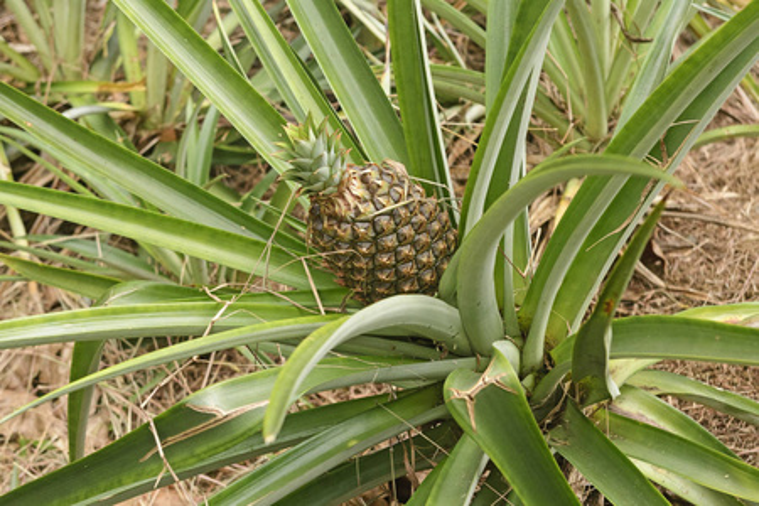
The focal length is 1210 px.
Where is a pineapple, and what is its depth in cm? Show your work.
Position in the image: (368, 218)
Opposite edges: (285, 127), (436, 290)
Size in the image = sqrt((436 - 285)**2 + (290 - 127)**2) = 222 px
True size ~ 20.1 cm
Depth = focal length * true size / size in the image = 1210 * 20.1 / 222 = 109.6 cm
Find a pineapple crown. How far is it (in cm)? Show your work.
Position in the image: (314, 157)
Opposite edges: (301, 125), (329, 193)
Size in the image = sqrt((329 - 301)**2 + (193 - 125)**2) = 74 px
True size ~ 6.5 cm
Depth = focal length * true size / size in the image = 1210 * 6.5 / 74 = 106.3 cm
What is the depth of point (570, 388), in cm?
113.8
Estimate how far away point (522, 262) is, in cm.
121.1
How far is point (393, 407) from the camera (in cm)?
115.0
